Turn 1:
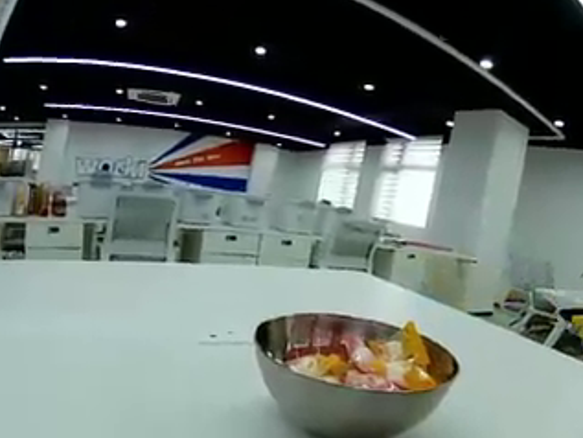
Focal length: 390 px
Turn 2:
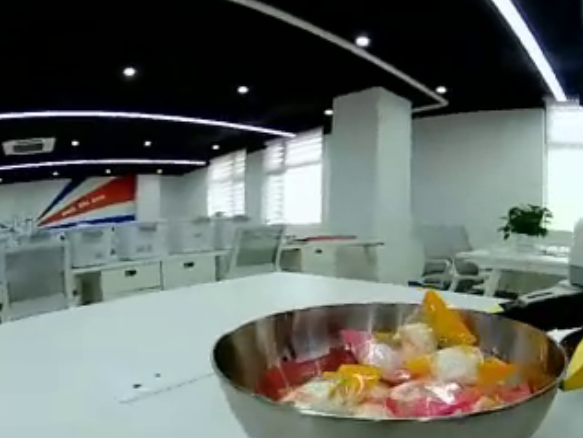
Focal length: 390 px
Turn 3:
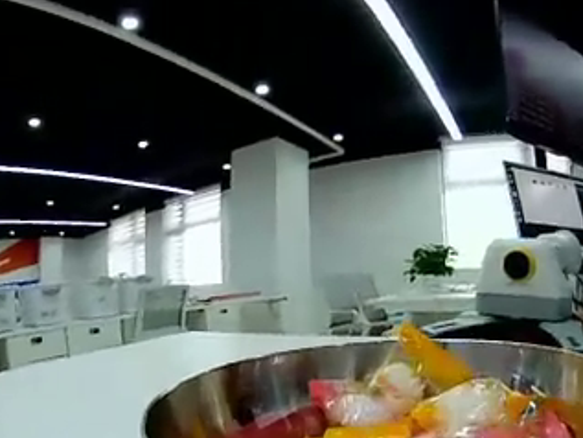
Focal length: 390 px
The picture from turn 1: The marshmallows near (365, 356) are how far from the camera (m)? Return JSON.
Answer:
{"answer_m": 0.40}
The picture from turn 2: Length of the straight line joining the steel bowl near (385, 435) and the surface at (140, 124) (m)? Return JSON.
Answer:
{"answer_m": 6.32}
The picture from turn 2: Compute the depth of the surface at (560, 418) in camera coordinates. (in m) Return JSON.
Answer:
{"answer_m": 0.23}
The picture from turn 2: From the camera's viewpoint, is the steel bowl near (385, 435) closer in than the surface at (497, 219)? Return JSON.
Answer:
{"answer": true}
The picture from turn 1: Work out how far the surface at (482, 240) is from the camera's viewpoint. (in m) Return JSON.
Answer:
{"answer_m": 3.99}
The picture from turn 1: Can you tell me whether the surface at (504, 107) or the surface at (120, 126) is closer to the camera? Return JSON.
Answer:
{"answer": "surface at (504, 107)"}
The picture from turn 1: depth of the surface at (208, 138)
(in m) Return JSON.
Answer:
{"answer_m": 7.05}
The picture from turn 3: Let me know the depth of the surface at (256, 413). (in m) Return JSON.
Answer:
{"answer_m": 0.19}
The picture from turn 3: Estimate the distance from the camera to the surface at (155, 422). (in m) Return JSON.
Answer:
{"answer_m": 0.12}
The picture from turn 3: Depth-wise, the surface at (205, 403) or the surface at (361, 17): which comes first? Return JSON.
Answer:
{"answer": "surface at (205, 403)"}
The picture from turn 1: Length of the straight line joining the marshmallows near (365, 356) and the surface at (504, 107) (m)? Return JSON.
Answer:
{"answer_m": 4.82}
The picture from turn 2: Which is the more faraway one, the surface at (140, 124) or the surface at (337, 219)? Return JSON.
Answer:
{"answer": "surface at (140, 124)"}
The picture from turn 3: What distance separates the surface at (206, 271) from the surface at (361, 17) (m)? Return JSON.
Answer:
{"answer_m": 4.18}
